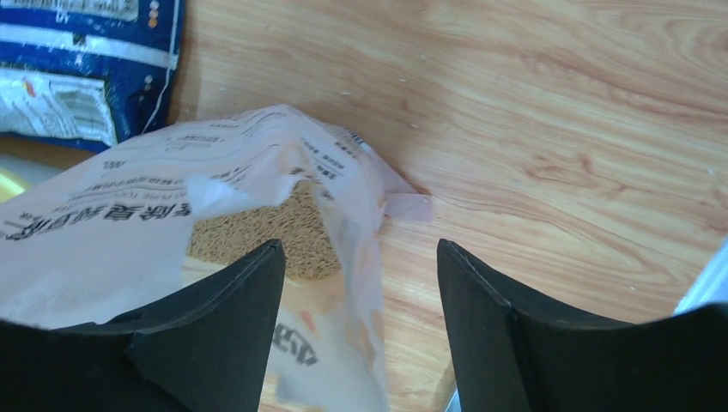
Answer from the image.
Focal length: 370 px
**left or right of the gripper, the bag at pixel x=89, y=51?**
left

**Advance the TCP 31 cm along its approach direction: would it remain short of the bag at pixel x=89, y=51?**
no

